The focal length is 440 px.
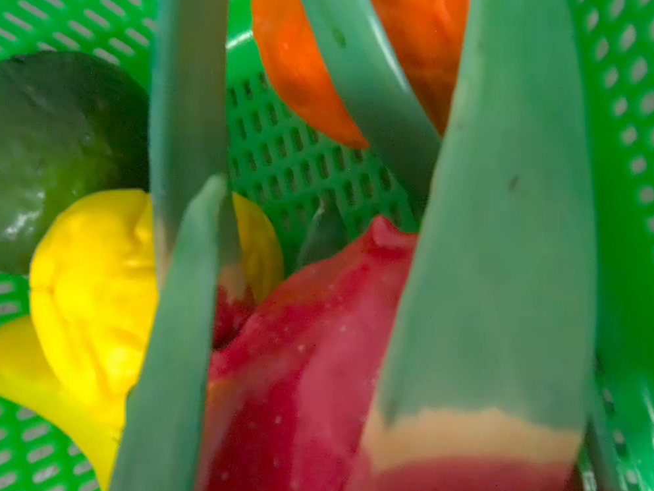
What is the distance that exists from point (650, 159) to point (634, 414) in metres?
0.072

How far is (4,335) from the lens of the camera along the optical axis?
0.145 meters

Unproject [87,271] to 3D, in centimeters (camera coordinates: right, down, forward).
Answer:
(-5.6, 0.6, 11.5)

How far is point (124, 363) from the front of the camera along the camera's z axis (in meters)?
0.115

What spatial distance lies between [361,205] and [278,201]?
0.032 meters

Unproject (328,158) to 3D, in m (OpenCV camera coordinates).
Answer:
(0.002, -0.028, 0.156)

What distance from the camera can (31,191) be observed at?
0.143m

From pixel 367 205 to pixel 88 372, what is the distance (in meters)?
0.090

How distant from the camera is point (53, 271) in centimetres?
11.7

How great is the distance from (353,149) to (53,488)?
0.520ft

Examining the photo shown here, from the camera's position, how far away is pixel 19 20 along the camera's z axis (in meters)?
0.166

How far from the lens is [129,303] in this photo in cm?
11.3

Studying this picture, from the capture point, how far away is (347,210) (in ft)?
0.501

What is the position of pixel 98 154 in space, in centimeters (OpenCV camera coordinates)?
(-6.8, -2.5, 14.7)

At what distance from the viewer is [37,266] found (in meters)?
0.121

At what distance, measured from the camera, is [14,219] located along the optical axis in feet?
0.473

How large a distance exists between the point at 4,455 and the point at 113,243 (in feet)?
0.346
